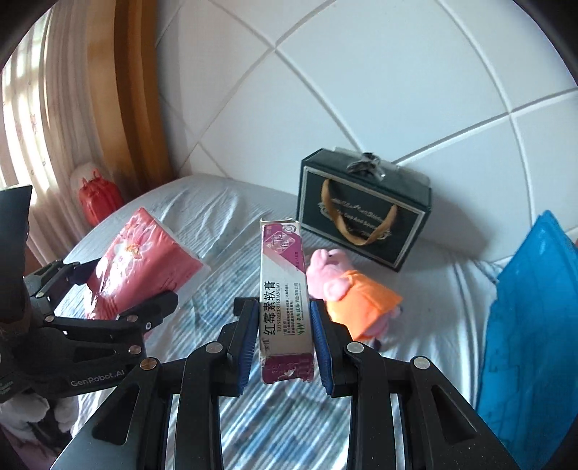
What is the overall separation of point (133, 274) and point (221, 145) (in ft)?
2.105

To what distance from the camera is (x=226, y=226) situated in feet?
1.765

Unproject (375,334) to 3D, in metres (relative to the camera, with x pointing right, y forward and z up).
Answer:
(0.145, 0.318, -0.140)

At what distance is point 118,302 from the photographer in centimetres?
11.6

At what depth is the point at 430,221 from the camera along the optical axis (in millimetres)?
512

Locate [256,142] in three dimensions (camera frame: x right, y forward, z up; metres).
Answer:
(-0.085, 0.600, 0.304)

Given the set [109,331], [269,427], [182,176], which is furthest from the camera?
[182,176]

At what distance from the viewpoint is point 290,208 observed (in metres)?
0.613

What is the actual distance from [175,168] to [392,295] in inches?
35.17

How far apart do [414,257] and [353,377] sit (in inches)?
20.69

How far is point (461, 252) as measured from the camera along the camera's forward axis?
19.89 inches

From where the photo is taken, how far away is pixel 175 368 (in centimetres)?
6.1

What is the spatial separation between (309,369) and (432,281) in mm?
480

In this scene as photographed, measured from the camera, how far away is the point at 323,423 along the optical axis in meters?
0.249

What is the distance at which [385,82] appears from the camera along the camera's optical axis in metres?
0.352

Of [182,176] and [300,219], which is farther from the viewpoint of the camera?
[182,176]

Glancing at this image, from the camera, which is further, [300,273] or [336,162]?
[336,162]

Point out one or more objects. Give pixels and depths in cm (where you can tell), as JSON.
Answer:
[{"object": "white quilted headboard", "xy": [361, 90], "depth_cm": 39.1}, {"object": "blue plastic sheet", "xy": [531, 325]}, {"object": "orange dress", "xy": [354, 293], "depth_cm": 32.5}, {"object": "long white-and-purple cardboard ointment box", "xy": [285, 300], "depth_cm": 11.4}]
